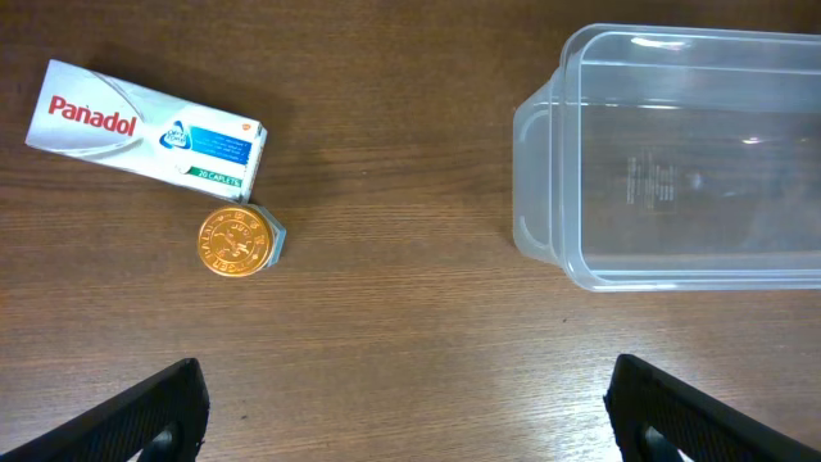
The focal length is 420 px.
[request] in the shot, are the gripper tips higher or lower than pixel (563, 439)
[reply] higher
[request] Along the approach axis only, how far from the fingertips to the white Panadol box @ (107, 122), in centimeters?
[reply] about 17.0 cm
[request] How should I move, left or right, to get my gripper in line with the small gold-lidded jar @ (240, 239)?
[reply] left
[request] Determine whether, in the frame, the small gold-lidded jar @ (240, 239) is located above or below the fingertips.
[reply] above
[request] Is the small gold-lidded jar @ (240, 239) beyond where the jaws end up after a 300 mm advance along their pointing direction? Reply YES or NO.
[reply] NO
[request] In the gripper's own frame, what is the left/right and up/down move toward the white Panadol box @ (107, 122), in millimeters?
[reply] left by 176 mm, then up by 24 mm
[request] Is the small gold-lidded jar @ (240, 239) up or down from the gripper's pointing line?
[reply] down
